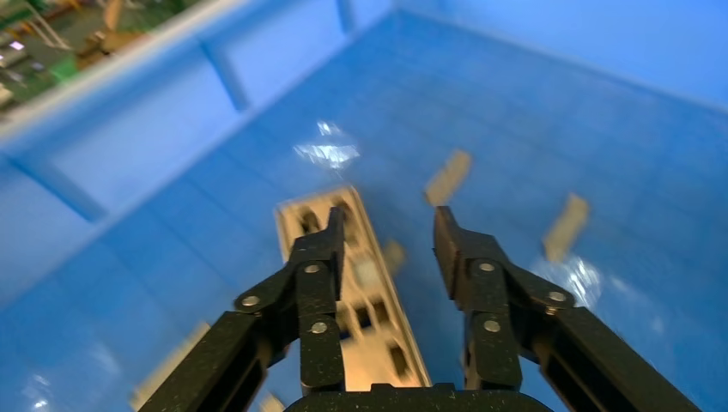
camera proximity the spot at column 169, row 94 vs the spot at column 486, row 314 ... the spot at column 486, row 314
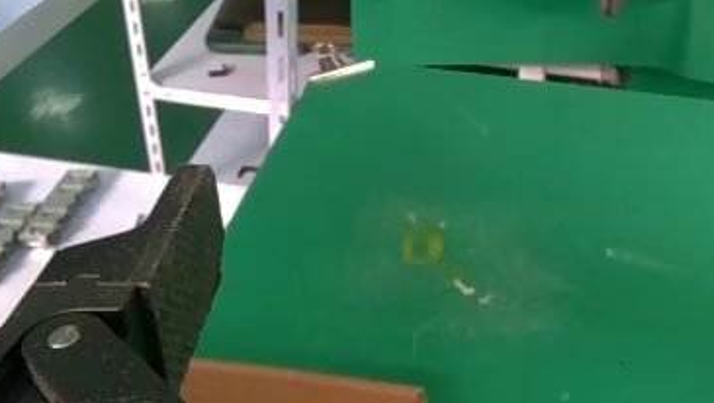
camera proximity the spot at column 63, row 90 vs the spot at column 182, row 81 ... the spot at column 182, row 81
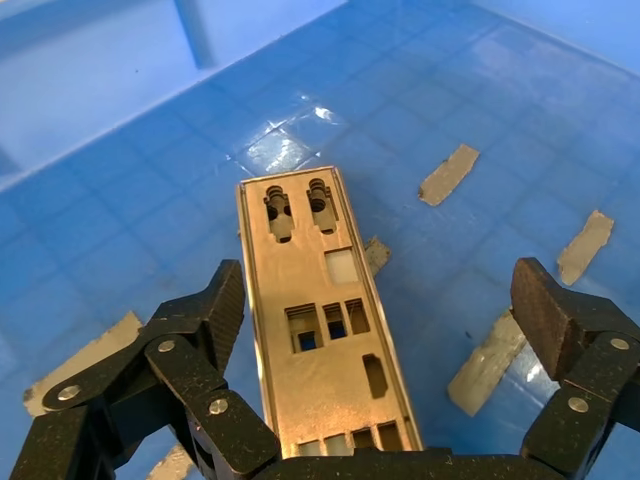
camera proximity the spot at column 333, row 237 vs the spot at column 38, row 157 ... the spot at column 333, row 237
